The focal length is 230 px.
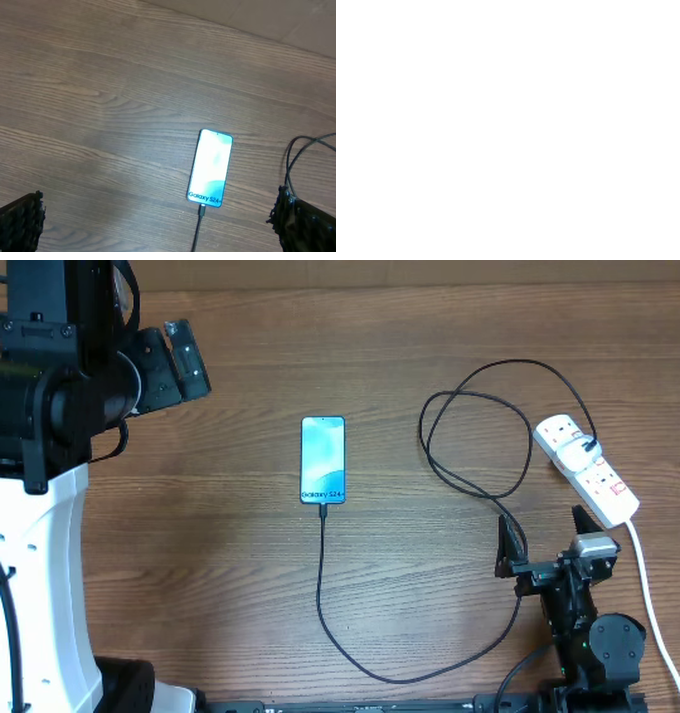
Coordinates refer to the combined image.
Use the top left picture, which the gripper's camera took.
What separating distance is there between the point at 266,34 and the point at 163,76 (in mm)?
293

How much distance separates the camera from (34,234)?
8.2cm

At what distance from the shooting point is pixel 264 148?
1.766 feet

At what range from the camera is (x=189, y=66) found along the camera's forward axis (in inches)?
21.41

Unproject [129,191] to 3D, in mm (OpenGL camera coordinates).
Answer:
(-79, -133, -461)

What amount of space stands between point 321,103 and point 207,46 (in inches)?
12.59

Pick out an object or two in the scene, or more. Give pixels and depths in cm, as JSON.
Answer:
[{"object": "phone", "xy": [211, 168], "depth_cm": 49.6}]

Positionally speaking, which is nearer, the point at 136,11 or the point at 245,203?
the point at 245,203

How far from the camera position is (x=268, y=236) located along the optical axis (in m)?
0.499

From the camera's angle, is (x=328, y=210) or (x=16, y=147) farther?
(x=328, y=210)

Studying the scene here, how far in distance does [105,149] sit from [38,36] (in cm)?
29.6

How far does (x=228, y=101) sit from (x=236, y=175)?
17.2cm

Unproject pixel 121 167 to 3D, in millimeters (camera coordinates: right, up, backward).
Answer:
(-97, -87, -467)

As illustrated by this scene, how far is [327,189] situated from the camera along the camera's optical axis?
0.548m

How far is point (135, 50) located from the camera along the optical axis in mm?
526

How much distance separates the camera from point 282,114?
565 mm

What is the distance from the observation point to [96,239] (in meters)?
0.431

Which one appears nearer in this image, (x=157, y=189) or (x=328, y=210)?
(x=157, y=189)
